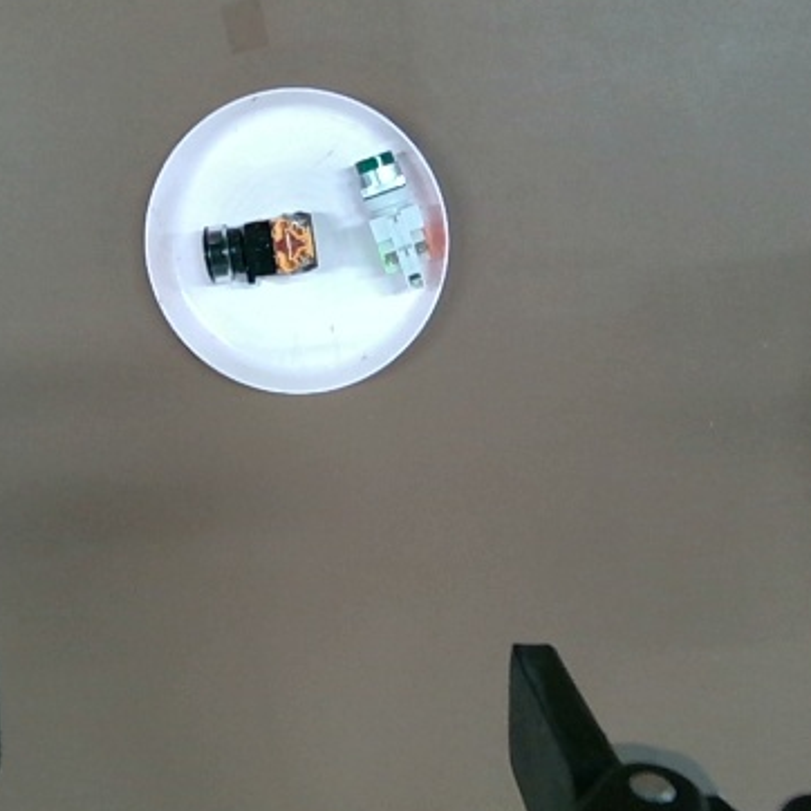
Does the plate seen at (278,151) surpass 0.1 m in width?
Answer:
Yes.
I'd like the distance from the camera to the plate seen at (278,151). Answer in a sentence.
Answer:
I'd estimate 0.533 m.
